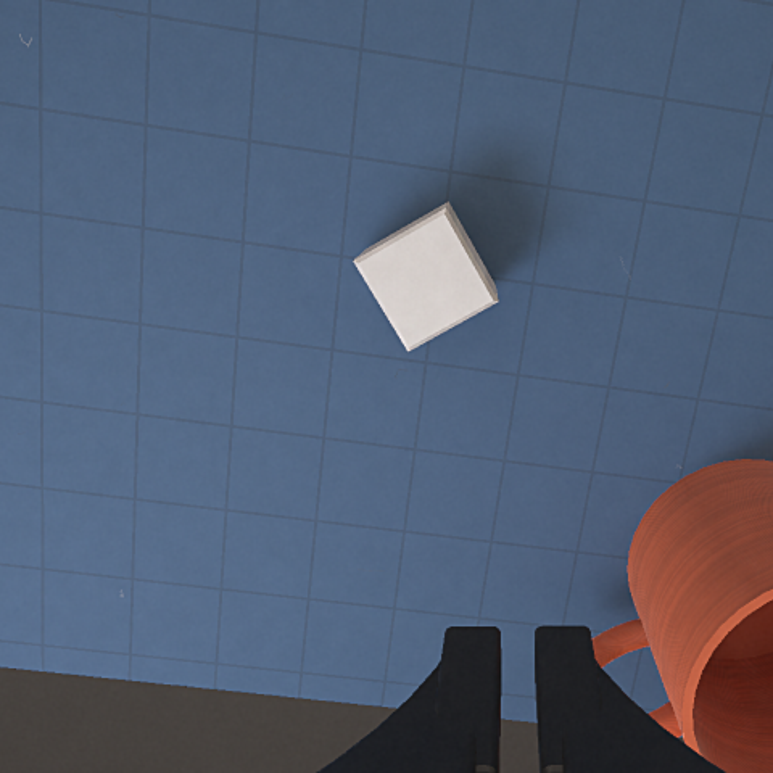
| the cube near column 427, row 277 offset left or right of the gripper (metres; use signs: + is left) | 0.026 |
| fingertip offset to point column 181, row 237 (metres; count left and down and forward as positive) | 0.110, -0.049, 0.161 |
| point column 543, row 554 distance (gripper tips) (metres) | 0.183 |
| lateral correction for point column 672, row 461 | right |
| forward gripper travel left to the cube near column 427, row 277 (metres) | 0.133 |
